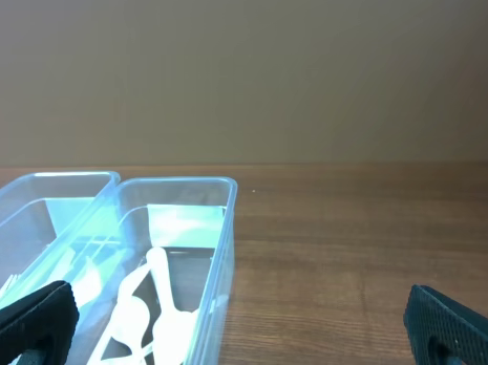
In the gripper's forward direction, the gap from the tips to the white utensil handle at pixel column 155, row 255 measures 0.24 meters.
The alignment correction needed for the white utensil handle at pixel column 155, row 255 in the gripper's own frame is 0.10 meters to the left and 0.17 meters down.
